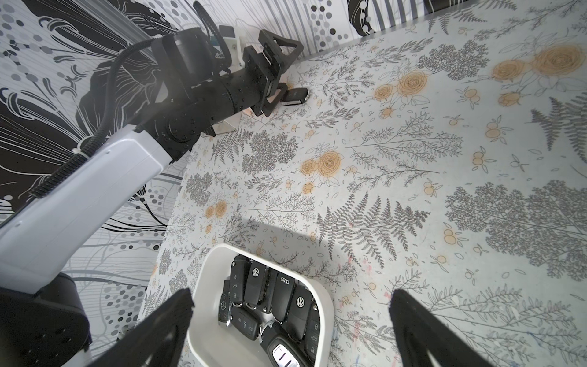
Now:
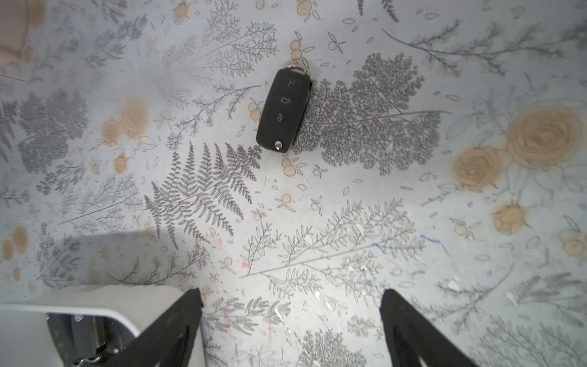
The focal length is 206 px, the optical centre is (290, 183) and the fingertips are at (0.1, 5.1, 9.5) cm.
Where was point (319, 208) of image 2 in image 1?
[473, 278]
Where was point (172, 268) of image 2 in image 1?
[322, 271]
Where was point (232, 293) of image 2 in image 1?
[368, 312]
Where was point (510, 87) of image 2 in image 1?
out of view
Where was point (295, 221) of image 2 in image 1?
[445, 280]
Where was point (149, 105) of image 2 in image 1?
[342, 159]
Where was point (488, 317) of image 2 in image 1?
out of view
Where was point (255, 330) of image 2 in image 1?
[380, 352]
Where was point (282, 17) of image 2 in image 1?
[470, 134]
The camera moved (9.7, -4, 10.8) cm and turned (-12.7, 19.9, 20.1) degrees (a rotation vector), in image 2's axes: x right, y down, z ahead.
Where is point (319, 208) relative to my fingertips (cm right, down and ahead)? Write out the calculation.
Match in image 1: (473, 278)
Lens distortion: small
With the camera's turn undone = (473, 278) rotated by (12.7, -19.9, -20.1) degrees = (377, 174)
Shift in x = 377 − 319 = 58 px
Pixels from centre = 377 − 290 = 87 px
Depth = (focal length × move right − pixels from centre × move ahead) ÷ shift = (206 × 9.7 − 87 × 10.8) ÷ 58 = (1998.2 − 939.6) ÷ 58 = 1058.6 ÷ 58 = 18.3 cm
Right of the camera ≈ 2.6 cm
Down from the camera ≈ 2.0 cm
Offset = (right, down, depth) − fingertips = (2.6, 2.0, 18.3) − (0.1, 5.1, 9.5) = (2.5, -3.1, 8.8) cm
Is that point where the fingertips would close? no
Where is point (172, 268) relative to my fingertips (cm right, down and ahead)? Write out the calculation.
Match in image 1: (322, 271)
Lens distortion: small
With the camera's turn undone = (322, 271) rotated by (12.7, -19.9, -20.1) degrees = (270, 218)
Shift in x = 270 − 172 = 98 px
Pixels from centre = 270 − 290 = -20 px
Depth = (focal length × move right − pixels from centre × move ahead) ÷ shift = (206 × 9.7 − (-20) × 10.8) ÷ 98 = (1998.2 − (-216)) ÷ 98 = 2214.2 ÷ 98 = 22.6 cm
Right of the camera ≈ -12.9 cm
Down from the camera ≈ 8.8 cm
Offset = (right, down, depth) − fingertips = (-12.9, 8.8, 22.6) − (0.1, 5.1, 9.5) = (-13.0, 3.7, 13.1) cm
Is that point where the fingertips would close? no
